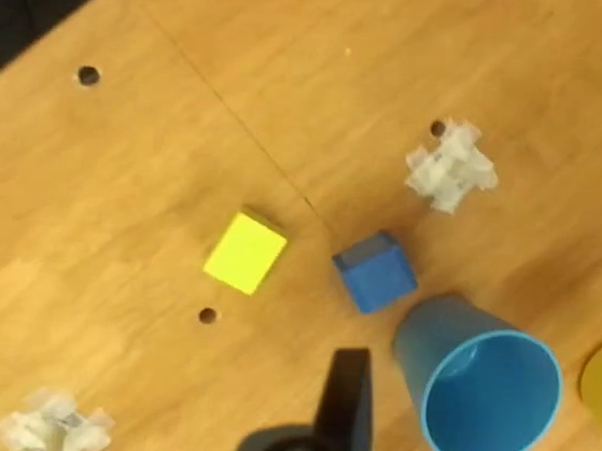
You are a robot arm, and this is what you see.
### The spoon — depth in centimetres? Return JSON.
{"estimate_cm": null}

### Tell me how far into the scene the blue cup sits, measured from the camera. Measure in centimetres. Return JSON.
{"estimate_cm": 38.4}

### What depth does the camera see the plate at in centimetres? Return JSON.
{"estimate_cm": null}

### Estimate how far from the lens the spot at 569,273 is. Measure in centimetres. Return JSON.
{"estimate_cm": 46.7}

